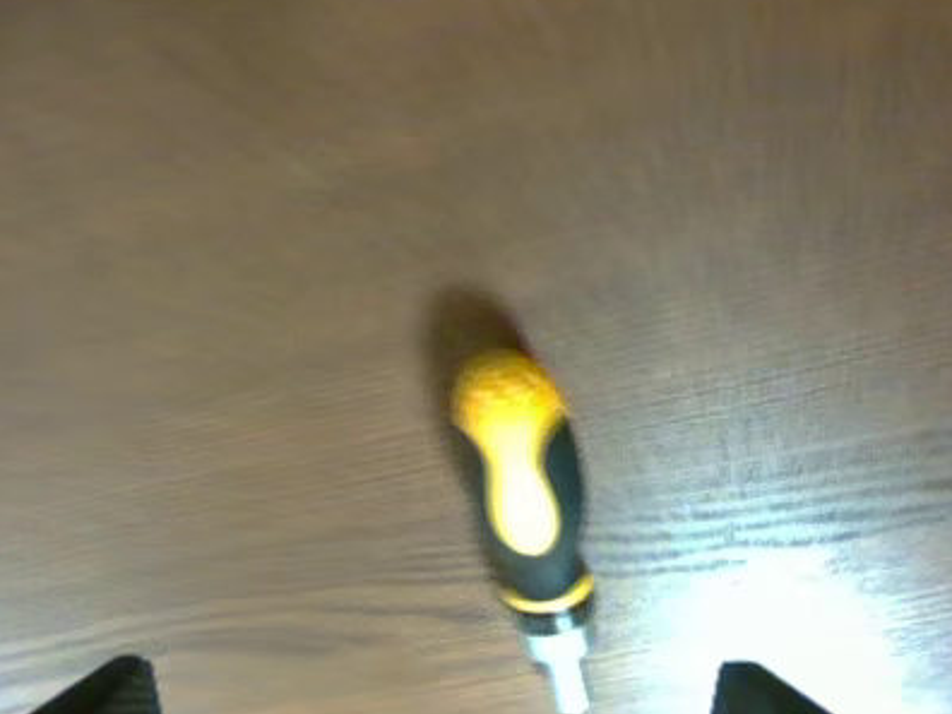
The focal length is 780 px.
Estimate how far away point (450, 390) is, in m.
0.214
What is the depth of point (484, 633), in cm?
23.7
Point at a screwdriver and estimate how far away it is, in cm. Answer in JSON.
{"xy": [506, 400], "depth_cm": 18.6}
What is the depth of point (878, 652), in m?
0.235
